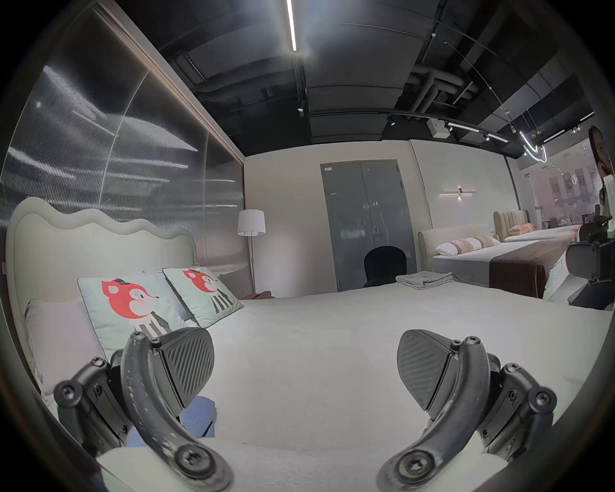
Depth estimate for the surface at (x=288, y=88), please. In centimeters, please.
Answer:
Its depth is about 243.4 centimeters.
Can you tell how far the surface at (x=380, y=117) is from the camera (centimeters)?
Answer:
I'd say 228.1 centimeters.
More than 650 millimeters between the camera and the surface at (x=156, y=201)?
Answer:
yes
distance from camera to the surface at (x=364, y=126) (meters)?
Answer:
Estimated at 2.550 meters.
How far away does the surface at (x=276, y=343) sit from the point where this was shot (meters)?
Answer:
Looks like 0.587 meters.
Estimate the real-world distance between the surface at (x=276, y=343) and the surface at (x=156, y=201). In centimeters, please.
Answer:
It's about 135.4 centimeters.
